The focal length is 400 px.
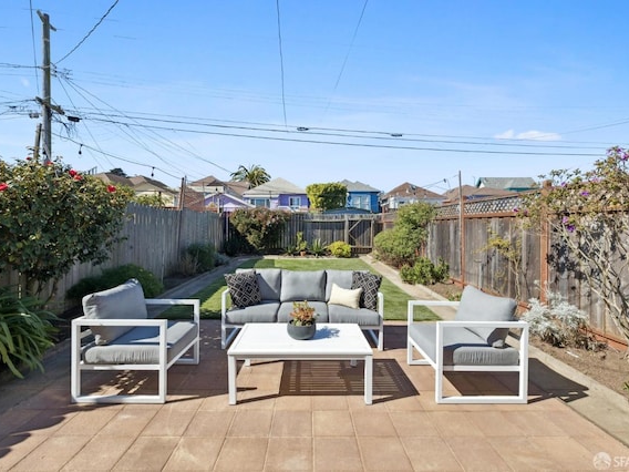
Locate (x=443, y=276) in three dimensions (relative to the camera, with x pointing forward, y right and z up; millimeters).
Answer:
(9727, 3140, -984)

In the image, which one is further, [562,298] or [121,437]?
[562,298]

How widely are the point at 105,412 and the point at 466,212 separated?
7.61 m

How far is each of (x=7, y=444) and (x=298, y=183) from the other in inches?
1491

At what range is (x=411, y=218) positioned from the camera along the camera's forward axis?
11.3 m

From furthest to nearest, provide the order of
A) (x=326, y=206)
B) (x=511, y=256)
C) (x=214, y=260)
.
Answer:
(x=326, y=206)
(x=214, y=260)
(x=511, y=256)

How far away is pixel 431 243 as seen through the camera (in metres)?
11.0

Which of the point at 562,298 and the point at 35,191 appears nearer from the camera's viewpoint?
the point at 35,191

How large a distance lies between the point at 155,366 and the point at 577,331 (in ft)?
15.0

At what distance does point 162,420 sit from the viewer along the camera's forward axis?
304cm

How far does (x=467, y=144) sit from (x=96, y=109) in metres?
17.5

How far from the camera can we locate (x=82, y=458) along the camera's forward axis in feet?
8.27

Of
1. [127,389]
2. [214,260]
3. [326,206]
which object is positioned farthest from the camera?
[326,206]

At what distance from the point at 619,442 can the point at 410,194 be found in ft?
130

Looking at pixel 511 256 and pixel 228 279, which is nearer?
pixel 228 279

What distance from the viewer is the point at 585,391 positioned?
3639 mm

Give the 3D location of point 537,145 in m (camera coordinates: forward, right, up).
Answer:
(22.42, 12.51, 5.06)

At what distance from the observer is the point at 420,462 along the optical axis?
2.51 meters

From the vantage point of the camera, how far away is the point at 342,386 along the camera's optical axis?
3.79 metres

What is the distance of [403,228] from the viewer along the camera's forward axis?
11.4 m

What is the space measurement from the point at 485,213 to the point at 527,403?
15.7 feet

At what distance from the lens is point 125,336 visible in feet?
12.4

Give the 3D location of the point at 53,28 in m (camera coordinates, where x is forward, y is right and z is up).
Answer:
(9.56, -6.25, 4.98)
